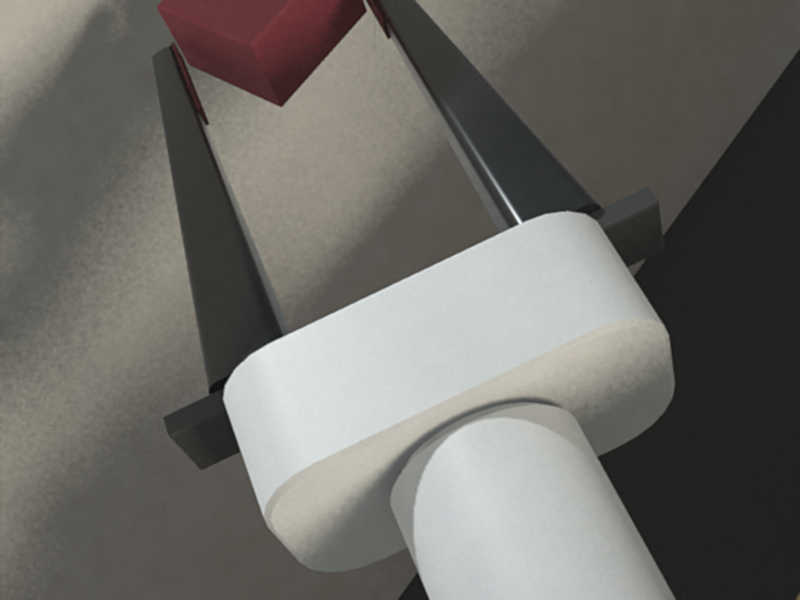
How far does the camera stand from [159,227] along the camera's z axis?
0.478 m

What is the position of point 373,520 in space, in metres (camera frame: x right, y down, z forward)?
(-0.006, 0.048, 0.259)

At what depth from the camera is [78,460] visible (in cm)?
52.0

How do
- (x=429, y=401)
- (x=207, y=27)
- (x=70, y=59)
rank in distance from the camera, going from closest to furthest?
(x=429, y=401)
(x=207, y=27)
(x=70, y=59)

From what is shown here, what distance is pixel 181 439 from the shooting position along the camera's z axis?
10.55 inches

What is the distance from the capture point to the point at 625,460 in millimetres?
1357

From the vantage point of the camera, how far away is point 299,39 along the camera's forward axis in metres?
0.335

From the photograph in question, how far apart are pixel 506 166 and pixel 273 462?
91 mm

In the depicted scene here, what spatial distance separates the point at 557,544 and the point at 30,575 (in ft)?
1.254

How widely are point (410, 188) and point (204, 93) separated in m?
0.247

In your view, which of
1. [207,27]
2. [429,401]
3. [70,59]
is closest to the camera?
[429,401]

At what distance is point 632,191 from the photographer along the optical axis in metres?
1.217

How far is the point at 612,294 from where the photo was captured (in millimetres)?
240

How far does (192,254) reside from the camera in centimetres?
29.2

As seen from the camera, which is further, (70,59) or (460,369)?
(70,59)

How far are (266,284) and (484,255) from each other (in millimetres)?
64

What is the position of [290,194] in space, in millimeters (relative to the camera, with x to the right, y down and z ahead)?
(-51, -49, 561)

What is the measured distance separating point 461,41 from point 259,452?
43.6cm

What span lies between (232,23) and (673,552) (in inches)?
42.90

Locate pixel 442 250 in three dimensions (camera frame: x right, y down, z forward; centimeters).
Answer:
(2.8, -3.3, 79.6)

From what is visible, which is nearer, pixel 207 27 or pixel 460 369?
pixel 460 369

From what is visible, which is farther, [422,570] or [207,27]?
[207,27]

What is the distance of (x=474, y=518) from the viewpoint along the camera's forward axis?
0.225 meters
